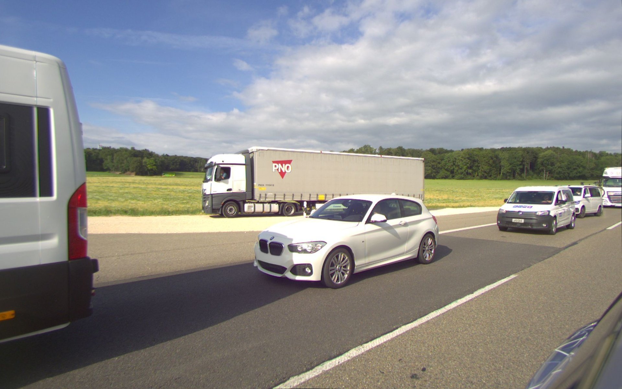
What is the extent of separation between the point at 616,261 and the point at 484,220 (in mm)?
10148

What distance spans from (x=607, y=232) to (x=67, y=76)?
16.4 meters

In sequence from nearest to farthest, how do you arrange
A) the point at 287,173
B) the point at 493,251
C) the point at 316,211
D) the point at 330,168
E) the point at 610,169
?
the point at 316,211, the point at 493,251, the point at 287,173, the point at 330,168, the point at 610,169

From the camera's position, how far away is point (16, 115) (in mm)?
2384

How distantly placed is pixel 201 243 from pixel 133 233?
3839 mm

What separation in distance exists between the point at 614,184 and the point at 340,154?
29056 millimetres

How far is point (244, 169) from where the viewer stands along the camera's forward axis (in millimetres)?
18903

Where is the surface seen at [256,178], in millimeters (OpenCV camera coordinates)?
(-3034, -732, 19219)

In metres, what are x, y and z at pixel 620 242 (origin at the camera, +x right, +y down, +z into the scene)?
(9.35, 1.49, 9.59)

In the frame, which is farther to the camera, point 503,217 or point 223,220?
point 223,220

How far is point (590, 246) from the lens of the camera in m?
8.80

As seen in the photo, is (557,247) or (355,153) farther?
(355,153)

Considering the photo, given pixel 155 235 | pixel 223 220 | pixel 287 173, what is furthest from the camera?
pixel 287 173

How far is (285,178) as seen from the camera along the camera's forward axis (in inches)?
787

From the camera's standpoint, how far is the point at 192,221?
16.2 m

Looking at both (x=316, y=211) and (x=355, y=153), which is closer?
(x=316, y=211)

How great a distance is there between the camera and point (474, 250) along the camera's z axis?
8171 mm

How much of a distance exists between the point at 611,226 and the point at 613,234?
3908mm

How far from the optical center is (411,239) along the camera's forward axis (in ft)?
20.6

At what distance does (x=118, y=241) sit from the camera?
30.8ft

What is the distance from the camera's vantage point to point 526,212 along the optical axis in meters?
11.6

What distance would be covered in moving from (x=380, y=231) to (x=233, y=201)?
14850mm

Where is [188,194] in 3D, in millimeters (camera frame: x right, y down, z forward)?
(-20798, 533, 56587)
